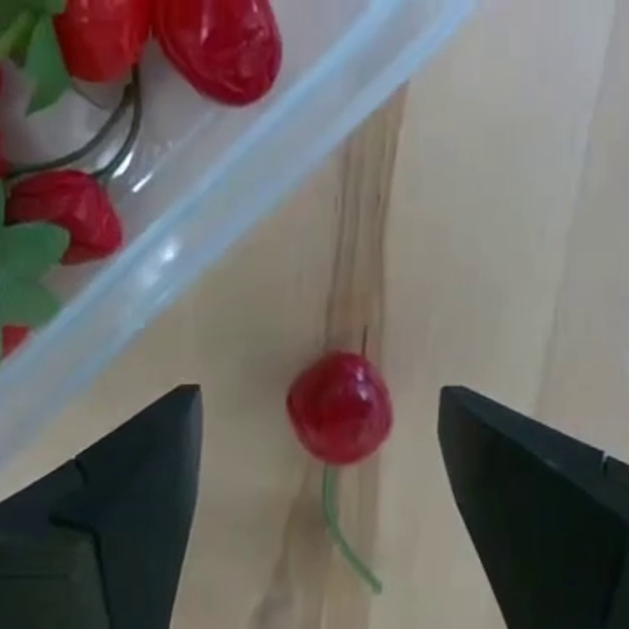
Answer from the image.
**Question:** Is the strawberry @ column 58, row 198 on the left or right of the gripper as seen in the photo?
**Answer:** left

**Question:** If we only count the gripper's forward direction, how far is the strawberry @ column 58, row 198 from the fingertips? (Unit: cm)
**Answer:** 1.4

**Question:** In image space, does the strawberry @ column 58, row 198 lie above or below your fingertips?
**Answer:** above

